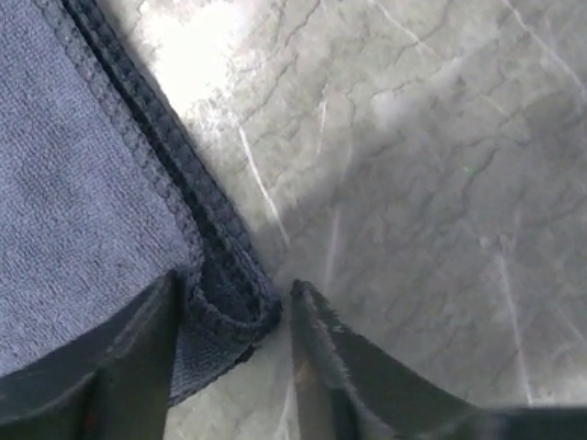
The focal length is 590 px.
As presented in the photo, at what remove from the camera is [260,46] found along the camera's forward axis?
13.9 cm

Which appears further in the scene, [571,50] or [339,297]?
[339,297]

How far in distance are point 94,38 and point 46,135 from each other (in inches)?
1.04

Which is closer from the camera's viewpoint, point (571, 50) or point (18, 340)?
point (571, 50)

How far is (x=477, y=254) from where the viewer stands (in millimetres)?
145

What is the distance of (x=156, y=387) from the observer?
0.383ft

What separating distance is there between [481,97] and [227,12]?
0.061m

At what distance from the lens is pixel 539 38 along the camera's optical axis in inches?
5.17

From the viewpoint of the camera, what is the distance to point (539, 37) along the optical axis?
0.431 ft

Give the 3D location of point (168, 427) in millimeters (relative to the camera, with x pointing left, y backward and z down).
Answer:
(36, -169, 60)

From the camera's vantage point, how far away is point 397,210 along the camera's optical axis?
145mm

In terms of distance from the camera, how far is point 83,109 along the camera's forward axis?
0.453 feet

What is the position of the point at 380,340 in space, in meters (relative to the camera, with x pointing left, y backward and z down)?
(-0.022, -0.154, 0.031)

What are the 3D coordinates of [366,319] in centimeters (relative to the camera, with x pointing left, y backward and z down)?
(-1.9, -15.3, 2.6)

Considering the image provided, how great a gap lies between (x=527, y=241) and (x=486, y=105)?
0.111ft

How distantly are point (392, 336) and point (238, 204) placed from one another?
0.170 ft

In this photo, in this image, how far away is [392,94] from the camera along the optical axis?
13.8 centimetres

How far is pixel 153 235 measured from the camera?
143 mm

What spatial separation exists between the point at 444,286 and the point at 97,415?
96 millimetres

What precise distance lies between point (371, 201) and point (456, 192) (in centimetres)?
2.0
